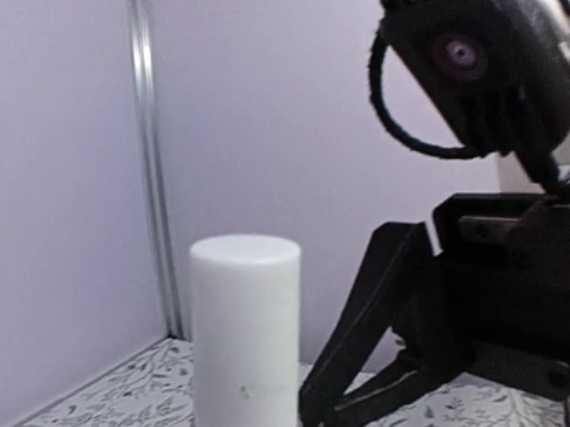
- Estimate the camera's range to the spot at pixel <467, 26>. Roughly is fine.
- 9 cm
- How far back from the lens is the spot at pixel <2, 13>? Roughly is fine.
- 56 cm
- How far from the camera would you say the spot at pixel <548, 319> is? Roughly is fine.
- 13 cm
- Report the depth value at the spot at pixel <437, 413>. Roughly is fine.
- 57 cm
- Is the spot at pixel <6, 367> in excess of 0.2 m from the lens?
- yes
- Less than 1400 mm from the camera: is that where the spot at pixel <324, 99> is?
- yes
